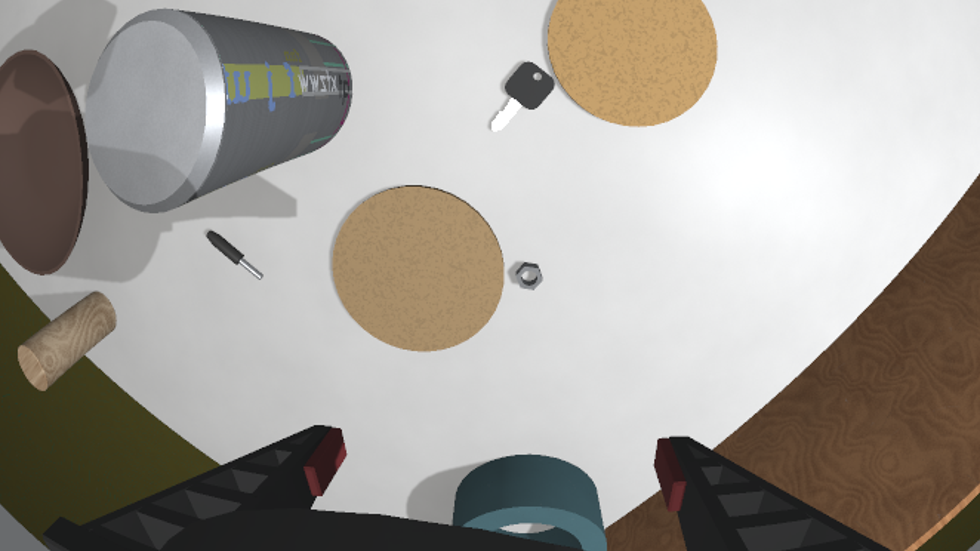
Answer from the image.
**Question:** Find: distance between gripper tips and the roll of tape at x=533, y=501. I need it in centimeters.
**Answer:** Looks like 20.7 centimeters.

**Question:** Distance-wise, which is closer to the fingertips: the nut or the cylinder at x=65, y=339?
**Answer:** That's the nut.

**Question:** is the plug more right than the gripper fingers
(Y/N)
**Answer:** N.

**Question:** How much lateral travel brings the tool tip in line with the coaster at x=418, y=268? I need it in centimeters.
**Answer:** It's 6.0 centimeters to the left.

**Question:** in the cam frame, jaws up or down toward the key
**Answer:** Up, in the image.

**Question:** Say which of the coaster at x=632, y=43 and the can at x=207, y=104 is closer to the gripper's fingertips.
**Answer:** Go with the can.

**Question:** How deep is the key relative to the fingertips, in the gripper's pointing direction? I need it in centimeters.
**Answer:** The key: 15.5 centimeters.

